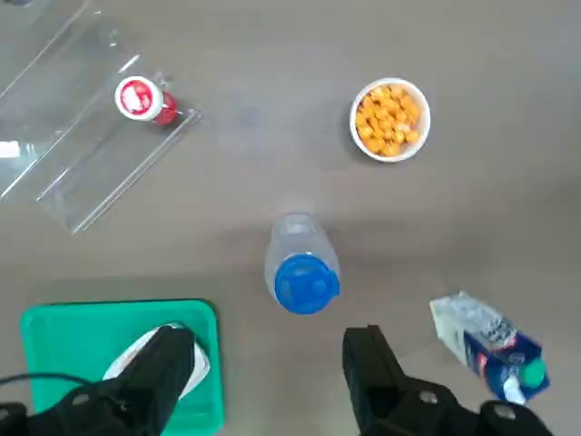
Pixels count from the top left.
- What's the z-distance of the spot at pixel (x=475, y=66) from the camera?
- 0.565 metres.
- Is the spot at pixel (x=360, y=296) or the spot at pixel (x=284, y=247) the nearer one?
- The spot at pixel (x=284, y=247).
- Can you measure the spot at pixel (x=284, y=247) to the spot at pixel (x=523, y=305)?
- 0.502 metres.
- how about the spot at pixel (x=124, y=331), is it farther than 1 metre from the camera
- No.
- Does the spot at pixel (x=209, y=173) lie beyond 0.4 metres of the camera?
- Yes.
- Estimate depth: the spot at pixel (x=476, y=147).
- 0.587 metres.
